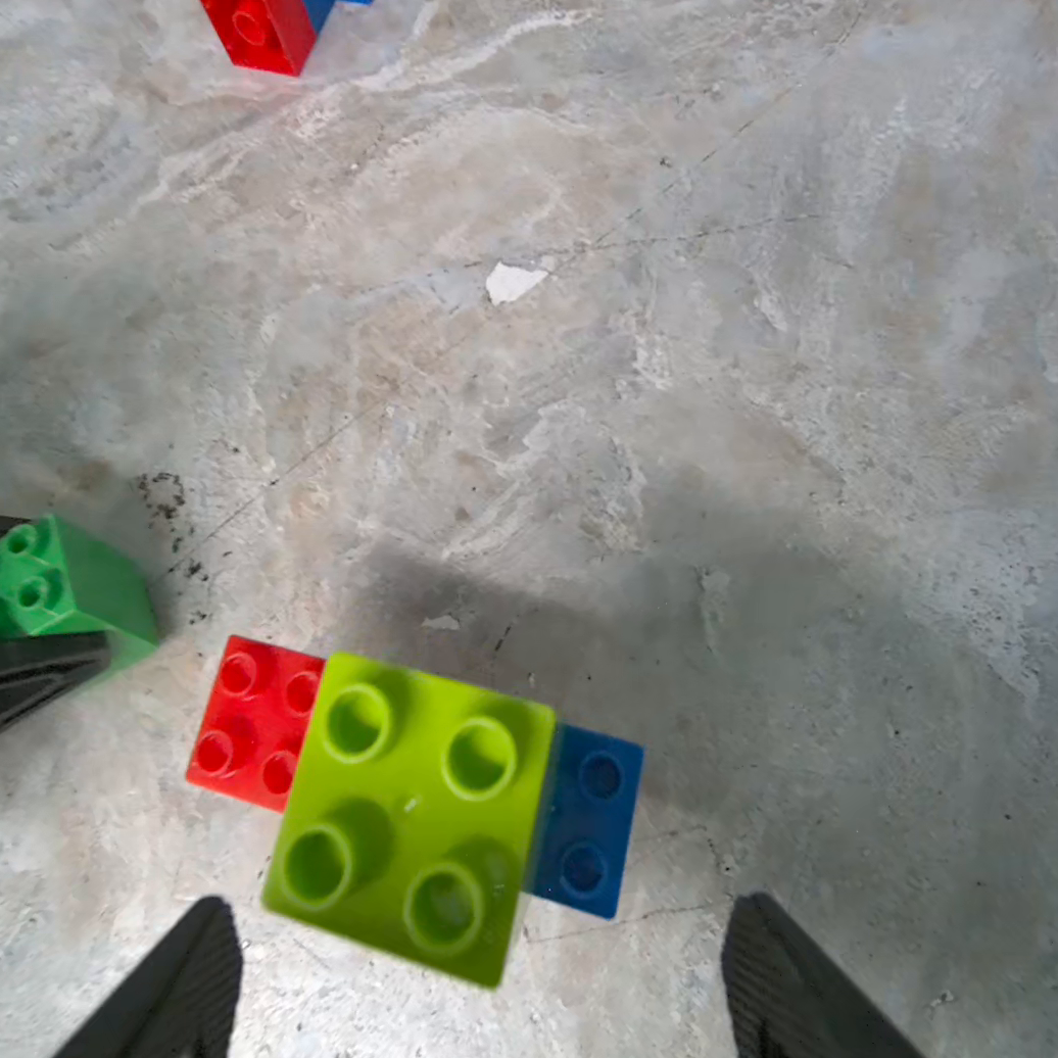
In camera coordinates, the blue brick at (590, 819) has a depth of 0.14m.
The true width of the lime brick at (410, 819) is 0.03m.
